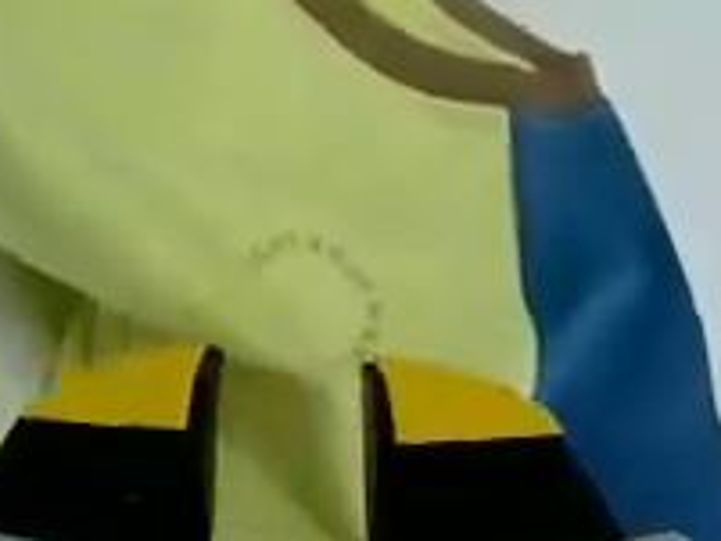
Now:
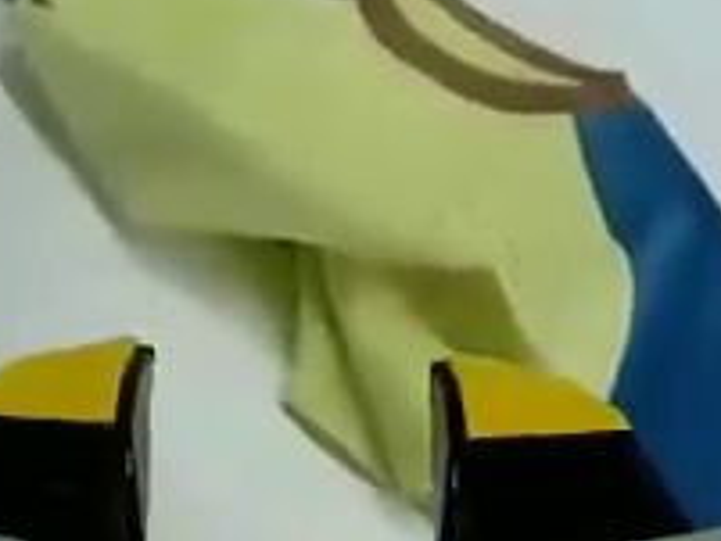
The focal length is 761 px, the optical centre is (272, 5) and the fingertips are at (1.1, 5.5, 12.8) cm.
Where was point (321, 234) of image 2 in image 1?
[116, 244]
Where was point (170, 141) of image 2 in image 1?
out of view
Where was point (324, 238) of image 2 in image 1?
[119, 249]
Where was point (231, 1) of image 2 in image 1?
out of view
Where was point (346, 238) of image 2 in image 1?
[152, 252]
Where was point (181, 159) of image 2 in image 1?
out of view
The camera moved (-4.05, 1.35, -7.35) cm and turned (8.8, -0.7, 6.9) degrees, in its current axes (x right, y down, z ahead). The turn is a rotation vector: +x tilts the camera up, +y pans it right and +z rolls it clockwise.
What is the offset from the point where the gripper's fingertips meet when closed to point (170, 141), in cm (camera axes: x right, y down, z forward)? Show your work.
In image 1: out of view, so can't triangulate
Estimated depth: about 22.8 cm
Right of the camera = (x - centre x) * depth / focal length = (170 - 272) * 22.8 / 761 = -3.1 cm
Down from the camera = (y - centre y) * depth / focal length = (141 - 5) * 22.8 / 761 = 4.1 cm
From the fingertips = (right, down, depth) - fingertips = (-3.1, 4.1, 22.8) - (1.1, 5.5, 12.8) = (-4.2, -1.4, 10.0) cm
Between the fingers? no
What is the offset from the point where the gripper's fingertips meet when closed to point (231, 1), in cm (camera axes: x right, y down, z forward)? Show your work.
In image 1: out of view, so can't triangulate
Estimated depth: about 32.2 cm
Right of the camera = (x - centre x) * depth / focal length = (231 - 272) * 32.2 / 761 = -1.7 cm
Down from the camera = (y - centre y) * depth / focal length = (1 - 5) * 32.2 / 761 = -0.2 cm
From the fingertips = (right, down, depth) - fingertips = (-1.7, -0.2, 32.2) - (1.1, 5.5, 12.8) = (-2.8, -5.7, 19.4) cm
Between the fingers? no
